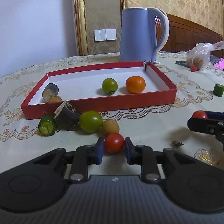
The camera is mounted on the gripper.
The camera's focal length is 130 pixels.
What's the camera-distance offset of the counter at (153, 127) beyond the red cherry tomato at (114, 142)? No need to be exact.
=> 52 millimetres behind.
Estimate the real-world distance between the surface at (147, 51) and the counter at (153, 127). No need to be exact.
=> It comes to 334 millimetres.
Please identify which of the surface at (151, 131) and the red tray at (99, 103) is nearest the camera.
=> The surface at (151, 131) is nearer.
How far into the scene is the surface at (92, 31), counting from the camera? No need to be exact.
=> 802 millimetres, roughly.
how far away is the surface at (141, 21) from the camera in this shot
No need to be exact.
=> That's 356 millimetres.
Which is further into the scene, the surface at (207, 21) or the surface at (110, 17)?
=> I think the surface at (207, 21).
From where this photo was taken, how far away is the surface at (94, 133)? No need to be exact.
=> Somewhere near 195 millimetres.
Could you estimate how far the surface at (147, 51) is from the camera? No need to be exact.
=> Roughly 417 millimetres.
